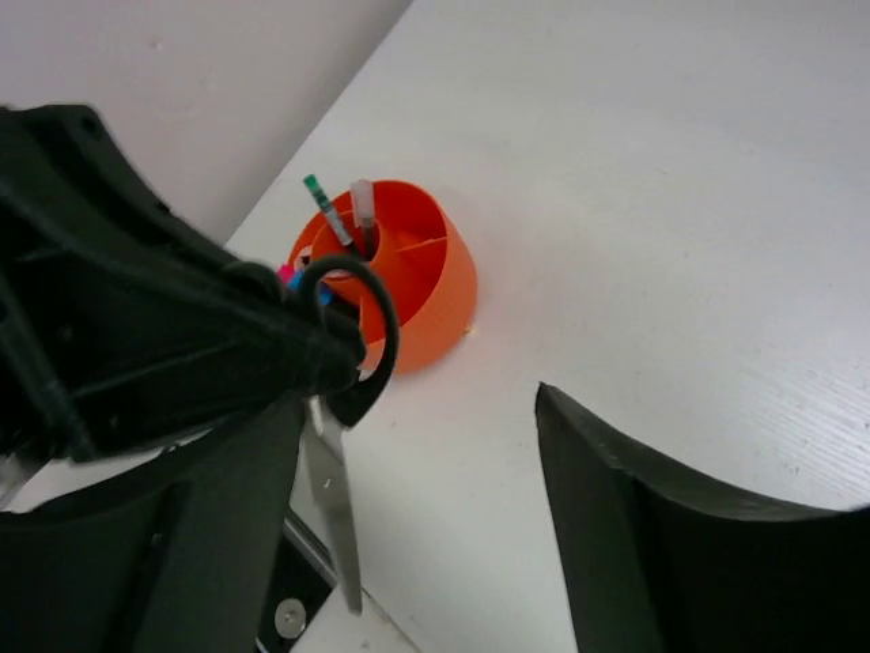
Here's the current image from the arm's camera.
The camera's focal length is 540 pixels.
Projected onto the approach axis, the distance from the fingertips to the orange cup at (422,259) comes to 8.8 in.
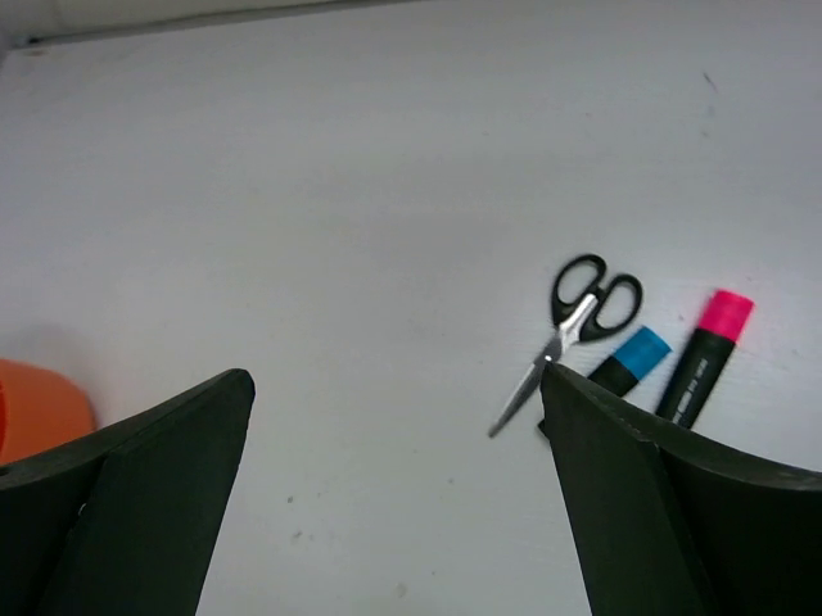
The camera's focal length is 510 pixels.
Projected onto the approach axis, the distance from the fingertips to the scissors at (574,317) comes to 6.2 in.
